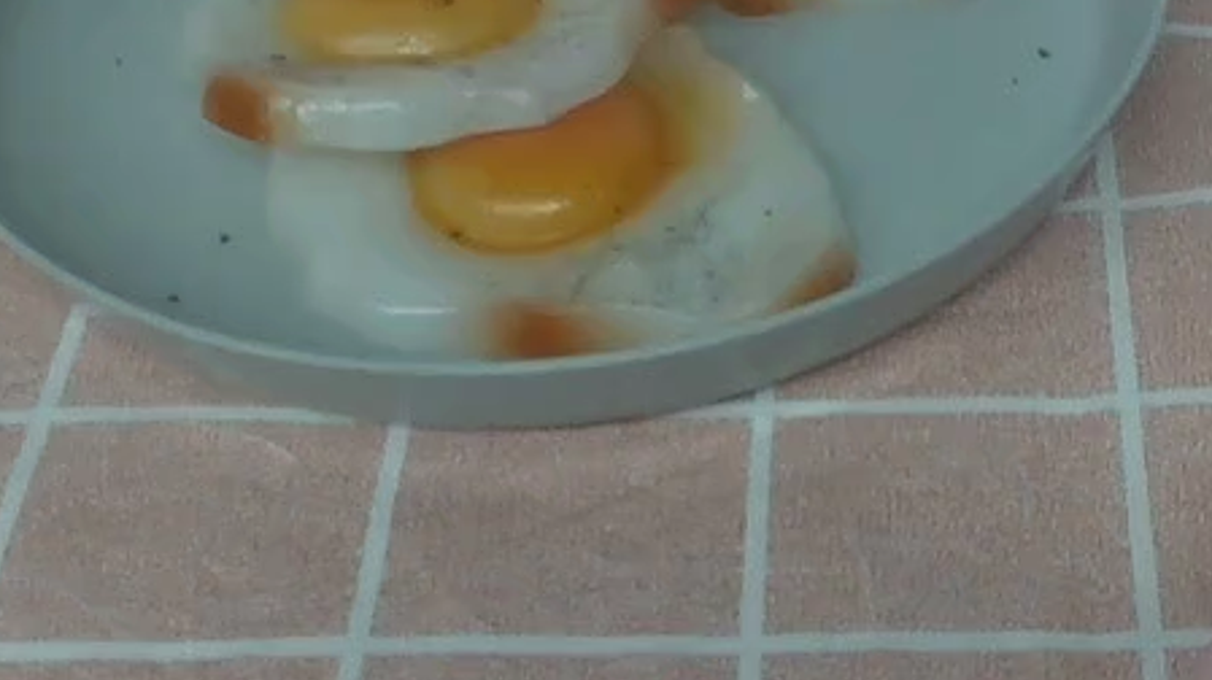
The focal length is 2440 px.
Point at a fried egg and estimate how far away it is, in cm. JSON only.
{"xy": [603, 230], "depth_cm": 33.3}
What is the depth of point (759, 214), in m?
0.333
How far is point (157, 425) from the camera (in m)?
0.322
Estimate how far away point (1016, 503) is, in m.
0.305
